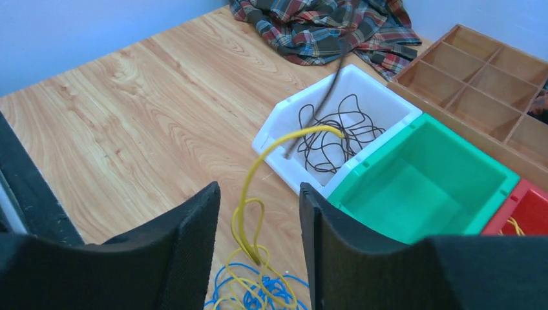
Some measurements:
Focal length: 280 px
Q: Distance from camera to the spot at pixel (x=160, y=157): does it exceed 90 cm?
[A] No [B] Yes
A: A
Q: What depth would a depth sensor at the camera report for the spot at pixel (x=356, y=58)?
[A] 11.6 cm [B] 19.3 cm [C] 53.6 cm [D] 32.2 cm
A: C
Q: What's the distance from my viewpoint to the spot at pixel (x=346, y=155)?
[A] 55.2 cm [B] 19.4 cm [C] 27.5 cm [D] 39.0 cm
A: D
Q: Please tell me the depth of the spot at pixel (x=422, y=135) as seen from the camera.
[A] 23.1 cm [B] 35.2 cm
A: B
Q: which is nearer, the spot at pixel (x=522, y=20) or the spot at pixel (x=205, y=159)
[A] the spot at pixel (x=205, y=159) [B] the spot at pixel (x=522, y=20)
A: A
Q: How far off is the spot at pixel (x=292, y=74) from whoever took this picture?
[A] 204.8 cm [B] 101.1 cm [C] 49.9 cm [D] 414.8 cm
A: C
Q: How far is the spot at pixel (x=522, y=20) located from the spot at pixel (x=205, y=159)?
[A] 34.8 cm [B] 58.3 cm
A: B
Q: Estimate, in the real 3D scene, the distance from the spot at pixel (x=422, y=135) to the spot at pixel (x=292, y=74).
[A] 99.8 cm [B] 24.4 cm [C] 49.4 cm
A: B
